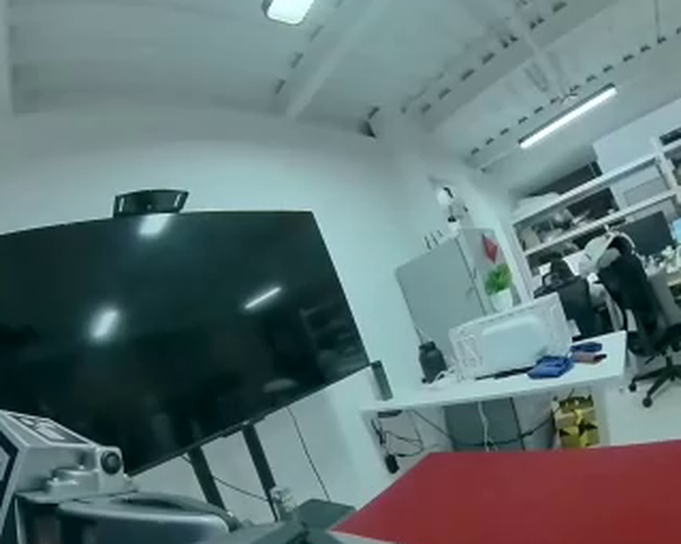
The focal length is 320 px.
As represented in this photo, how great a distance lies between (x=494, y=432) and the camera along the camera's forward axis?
5.665 feet

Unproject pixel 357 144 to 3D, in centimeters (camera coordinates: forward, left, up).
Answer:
(267.5, -14.5, 103.9)

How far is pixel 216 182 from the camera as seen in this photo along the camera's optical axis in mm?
1684

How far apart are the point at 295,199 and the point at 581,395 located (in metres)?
2.375

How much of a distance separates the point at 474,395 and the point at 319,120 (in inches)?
87.31

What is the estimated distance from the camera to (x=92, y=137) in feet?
4.510

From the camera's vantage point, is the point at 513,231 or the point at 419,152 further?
the point at 513,231

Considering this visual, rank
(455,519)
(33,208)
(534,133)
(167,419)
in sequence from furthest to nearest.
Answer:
(534,133), (33,208), (167,419), (455,519)

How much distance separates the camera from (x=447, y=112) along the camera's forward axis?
9.903 feet

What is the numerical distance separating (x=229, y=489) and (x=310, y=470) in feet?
1.386

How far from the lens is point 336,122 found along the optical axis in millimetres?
2645

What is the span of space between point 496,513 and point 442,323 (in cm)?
160.2

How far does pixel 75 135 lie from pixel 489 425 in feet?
9.128

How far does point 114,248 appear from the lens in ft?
2.672

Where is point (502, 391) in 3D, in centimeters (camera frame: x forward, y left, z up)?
(110.1, -62.1, -41.6)

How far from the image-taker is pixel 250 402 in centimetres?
88.6

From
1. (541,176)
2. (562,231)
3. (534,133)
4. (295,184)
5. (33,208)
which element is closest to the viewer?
(33,208)

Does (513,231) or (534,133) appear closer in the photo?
(534,133)

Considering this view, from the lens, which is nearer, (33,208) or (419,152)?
(33,208)

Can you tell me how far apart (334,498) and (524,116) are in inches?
176.12

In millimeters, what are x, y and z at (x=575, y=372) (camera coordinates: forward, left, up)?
(982, -833, -301)

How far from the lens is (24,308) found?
592mm

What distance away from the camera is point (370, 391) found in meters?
1.738
